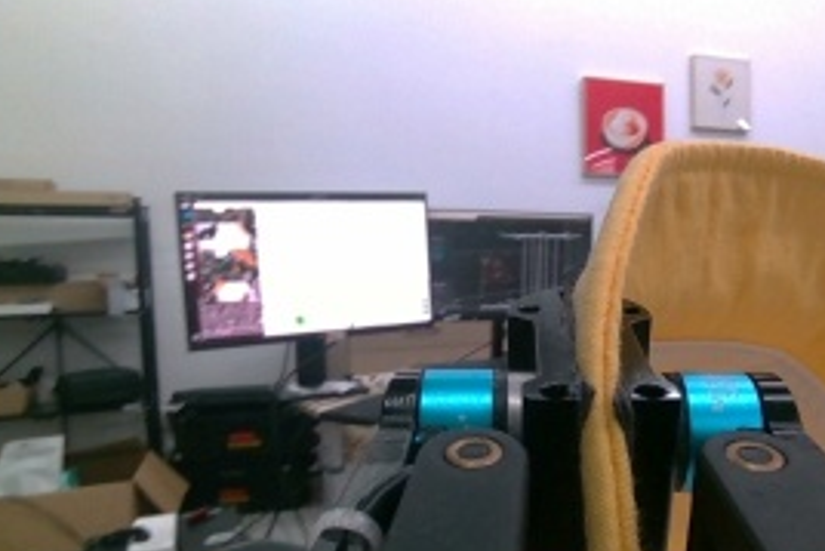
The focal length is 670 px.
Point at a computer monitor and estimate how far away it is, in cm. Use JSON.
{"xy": [306, 263], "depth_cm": 166.6}
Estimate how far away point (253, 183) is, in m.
2.91
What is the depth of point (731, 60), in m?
3.79
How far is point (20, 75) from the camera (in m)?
2.57
